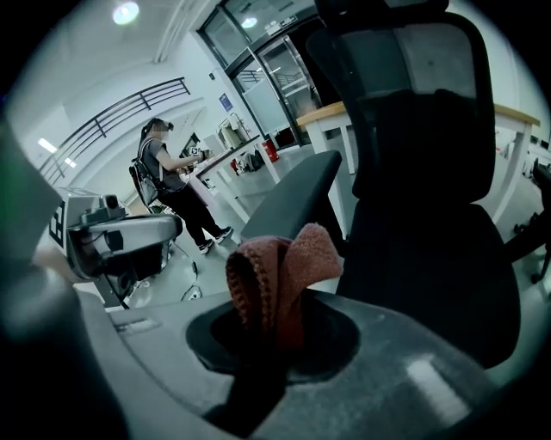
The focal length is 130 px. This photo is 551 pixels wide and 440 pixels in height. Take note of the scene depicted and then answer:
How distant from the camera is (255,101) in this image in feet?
7.95

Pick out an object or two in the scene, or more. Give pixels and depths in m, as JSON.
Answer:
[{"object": "folded rust-red cloth", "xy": [280, 276], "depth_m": 0.083}]

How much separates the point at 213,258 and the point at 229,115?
3.31 m

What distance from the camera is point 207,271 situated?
1.23 metres

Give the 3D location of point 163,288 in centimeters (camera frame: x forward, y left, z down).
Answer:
(137.0, 158.5, 92.7)

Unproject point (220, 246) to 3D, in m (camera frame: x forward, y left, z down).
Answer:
(1.459, 0.657, 0.285)

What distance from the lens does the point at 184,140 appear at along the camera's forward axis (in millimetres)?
3990

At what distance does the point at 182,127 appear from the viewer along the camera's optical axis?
3111mm

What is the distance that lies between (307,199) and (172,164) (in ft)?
4.42

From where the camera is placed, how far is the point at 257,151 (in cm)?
302.2

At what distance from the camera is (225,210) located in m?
2.16

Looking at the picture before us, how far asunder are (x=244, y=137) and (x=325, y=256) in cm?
366.3

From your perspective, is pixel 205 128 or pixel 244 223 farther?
pixel 205 128

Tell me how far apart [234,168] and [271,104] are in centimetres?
199.2

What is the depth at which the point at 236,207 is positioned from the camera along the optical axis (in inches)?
46.42

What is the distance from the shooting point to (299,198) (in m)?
0.15

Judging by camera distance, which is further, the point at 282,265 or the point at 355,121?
the point at 355,121

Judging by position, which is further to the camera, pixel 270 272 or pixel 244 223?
pixel 244 223
